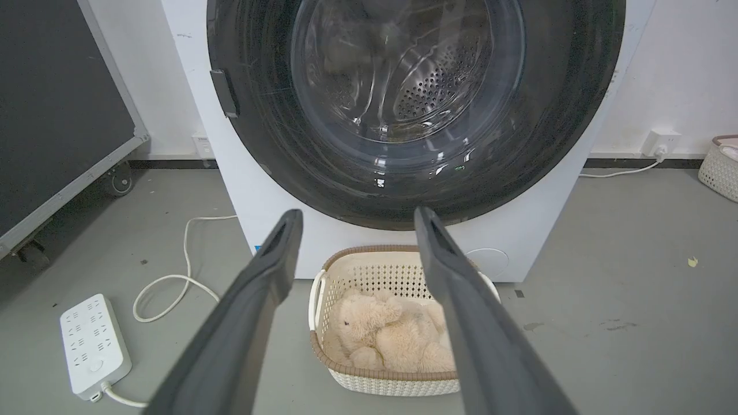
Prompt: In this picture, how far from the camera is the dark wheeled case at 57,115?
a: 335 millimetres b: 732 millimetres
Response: b

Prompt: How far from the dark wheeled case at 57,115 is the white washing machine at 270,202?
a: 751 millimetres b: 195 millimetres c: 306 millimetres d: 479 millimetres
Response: a

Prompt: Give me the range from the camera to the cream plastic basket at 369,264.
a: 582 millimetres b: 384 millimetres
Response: a

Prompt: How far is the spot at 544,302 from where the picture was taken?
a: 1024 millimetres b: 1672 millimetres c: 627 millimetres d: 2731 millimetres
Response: c

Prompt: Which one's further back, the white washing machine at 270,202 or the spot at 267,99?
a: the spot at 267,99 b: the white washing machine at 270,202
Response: b

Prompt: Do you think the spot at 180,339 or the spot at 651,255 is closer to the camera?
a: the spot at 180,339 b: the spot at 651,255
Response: a

